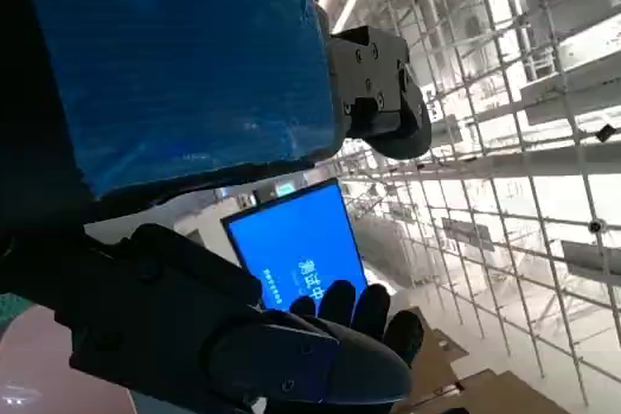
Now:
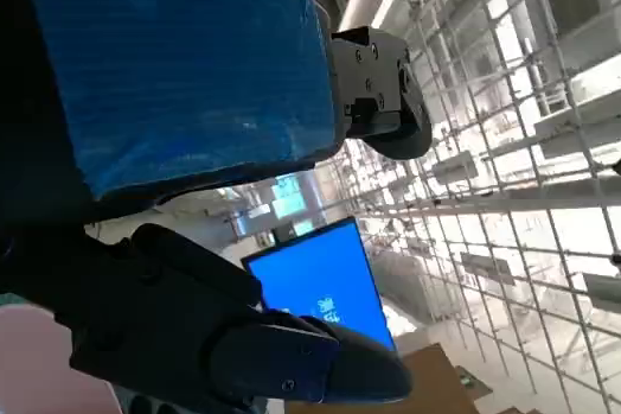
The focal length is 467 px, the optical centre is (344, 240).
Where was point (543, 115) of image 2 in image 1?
[529, 80]
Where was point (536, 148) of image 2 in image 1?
[521, 114]
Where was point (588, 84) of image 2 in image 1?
[576, 49]
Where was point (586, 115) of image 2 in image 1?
[572, 81]
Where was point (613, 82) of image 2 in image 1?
[601, 48]
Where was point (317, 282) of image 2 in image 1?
[298, 245]
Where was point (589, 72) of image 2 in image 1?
[578, 37]
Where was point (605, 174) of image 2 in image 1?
[588, 142]
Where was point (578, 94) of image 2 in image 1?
[566, 59]
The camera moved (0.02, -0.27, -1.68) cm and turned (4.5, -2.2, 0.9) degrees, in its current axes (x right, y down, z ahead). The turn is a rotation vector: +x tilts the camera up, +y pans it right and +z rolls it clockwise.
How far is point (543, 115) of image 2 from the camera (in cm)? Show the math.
In image 1: (529, 80)
Lens distortion: small
Corrected for the turn = (529, 80) rotated by (-4.5, 2.2, -0.9) degrees = (543, 115)
Parallax in x = 543 - 543 = 0 px, too small to triangulate
Depth: about 331.5 cm
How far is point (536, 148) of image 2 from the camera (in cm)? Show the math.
In image 1: (521, 114)
Lens distortion: small
Corrected for the turn = (521, 114) rotated by (-4.5, 2.2, -0.9) degrees = (537, 148)
Parallax in x = 537 - 536 = 1 px, too small to triangulate
Depth: about 349.1 cm
